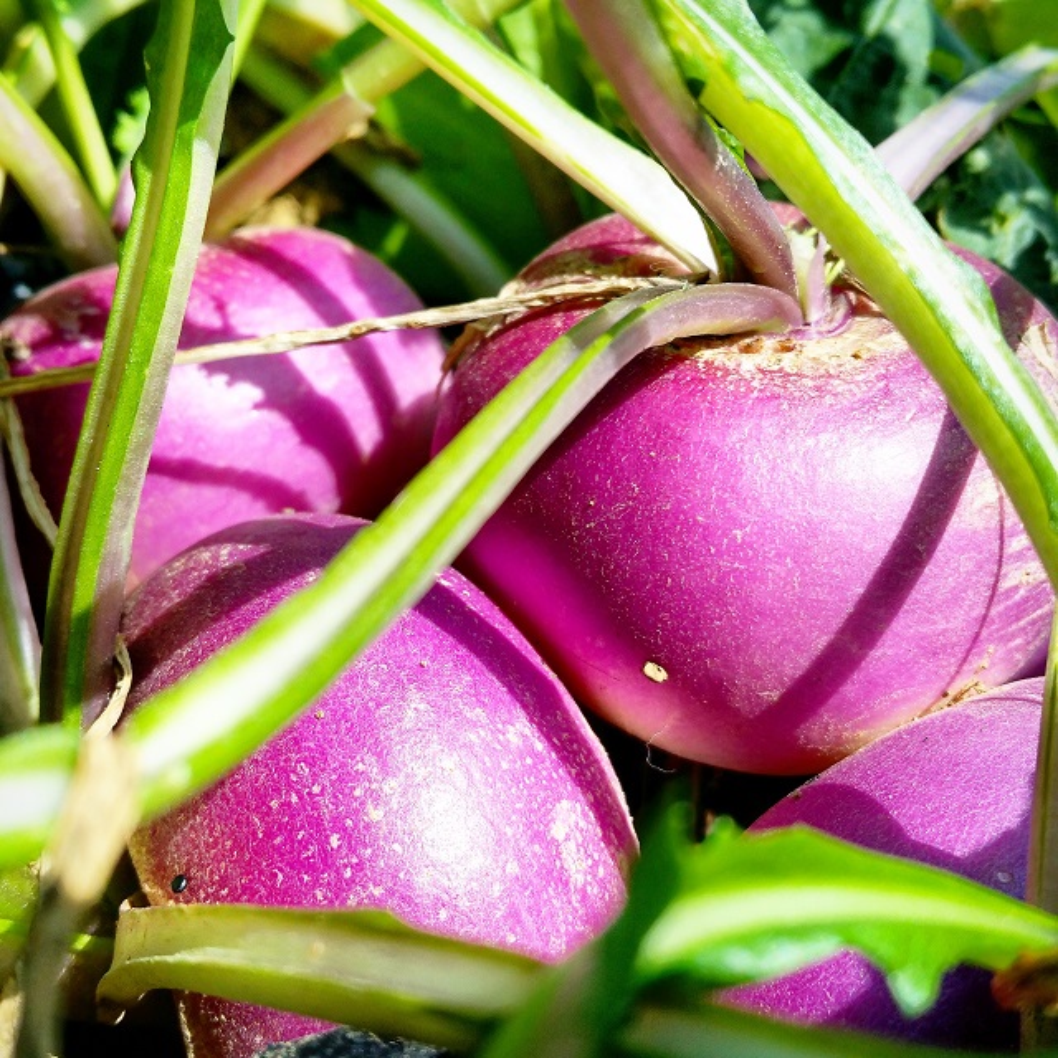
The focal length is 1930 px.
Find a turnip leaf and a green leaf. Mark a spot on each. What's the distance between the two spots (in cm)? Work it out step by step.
Turnip leaf: pixel (321, 967), depth ~ 21.6 cm
Green leaf: pixel (412, 541), depth ~ 21.8 cm
Offset in the image plane ~ 4.9 cm
Depth offset = 21.8 - 21.6 = 0.2 cm
Total distance = sqrt(offset in the image plane**2 + depth offset**2) = sqrt(4.9**2 + 0.2**2) = 4.9 cm
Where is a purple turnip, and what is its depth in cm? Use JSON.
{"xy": [934, 825], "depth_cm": 26.3}
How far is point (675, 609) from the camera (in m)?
0.28
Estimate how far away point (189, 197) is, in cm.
25.4
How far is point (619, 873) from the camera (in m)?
0.28
